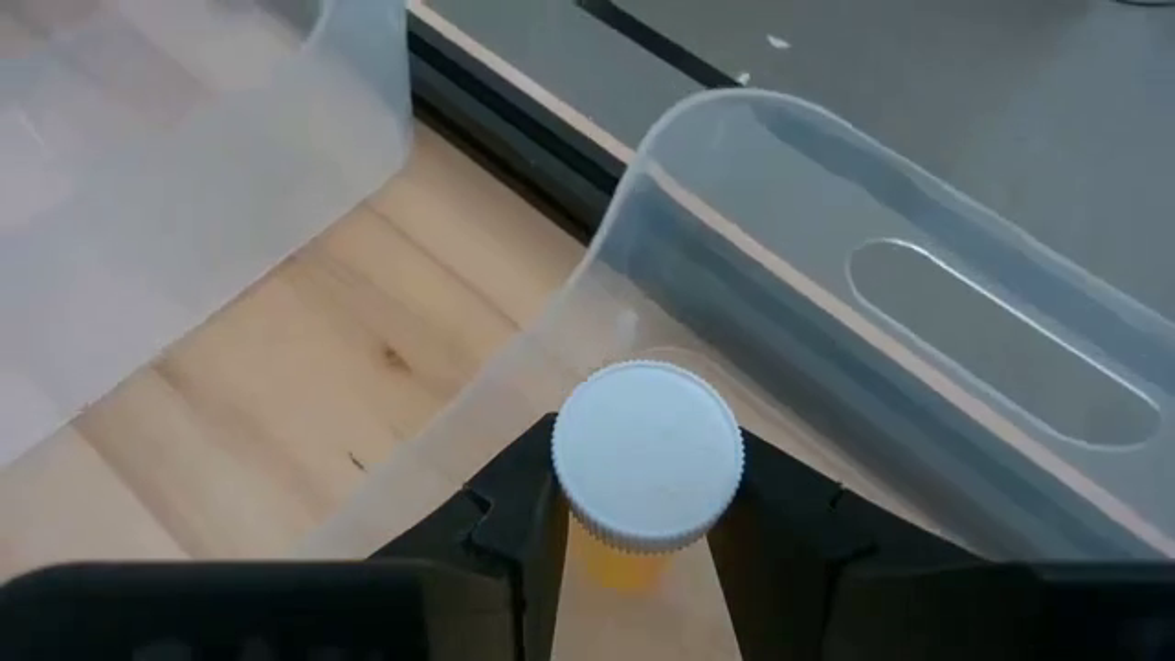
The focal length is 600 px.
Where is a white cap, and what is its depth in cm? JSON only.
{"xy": [647, 439], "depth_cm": 7.7}
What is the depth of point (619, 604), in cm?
14.2
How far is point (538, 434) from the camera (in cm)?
9.4
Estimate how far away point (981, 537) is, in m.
0.147
